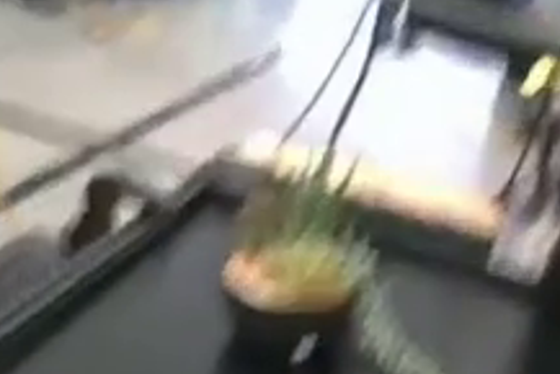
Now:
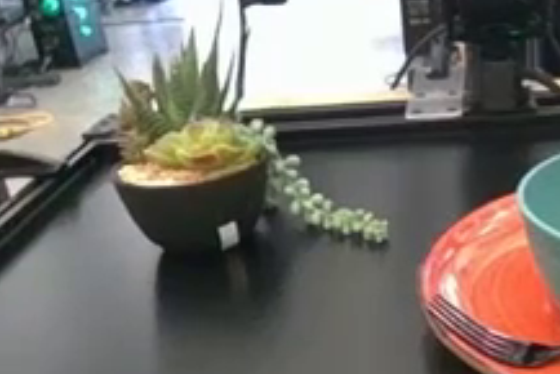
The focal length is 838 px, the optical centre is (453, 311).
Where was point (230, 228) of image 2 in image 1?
[308, 341]
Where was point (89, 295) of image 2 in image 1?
[162, 368]
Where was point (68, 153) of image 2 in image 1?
[177, 190]
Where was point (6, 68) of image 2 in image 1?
out of view
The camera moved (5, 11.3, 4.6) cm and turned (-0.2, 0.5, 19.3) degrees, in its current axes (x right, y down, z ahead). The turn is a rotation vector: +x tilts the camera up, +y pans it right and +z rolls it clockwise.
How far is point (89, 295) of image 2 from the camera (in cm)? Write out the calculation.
Match in image 1: (162, 368)
Lens distortion: small
Corrected for the turn = (162, 368) rotated by (0.2, -0.5, -19.3) degrees = (189, 460)
Disparity in y = 460 - 295 = 165 px
Pixels from centre = 460 - 311 = 149 px
Depth = (focal length * move down - pixels from centre * move ahead) / disparity = (838 * 11.3 - 149 * 4.6) / 165 = (9469.4 - 685.4) / 165 = 8784 / 165 = 53.2 cm
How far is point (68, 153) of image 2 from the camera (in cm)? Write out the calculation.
Match in image 1: (177, 190)
Lens distortion: small
Corrected for the turn = (177, 190) rotated by (0.2, -0.5, -19.3) degrees = (144, 286)
Disparity in y = 286 - 153 = 133 px
Pixels from centre = 286 - 311 = -25 px
Depth = (focal length * move down - pixels from centre * move ahead) / disparity = (838 * 11.3 - (-25) * 4.6) / 133 = (9469.4 - (-115)) / 133 = 9584.4 / 133 = 72.1 cm
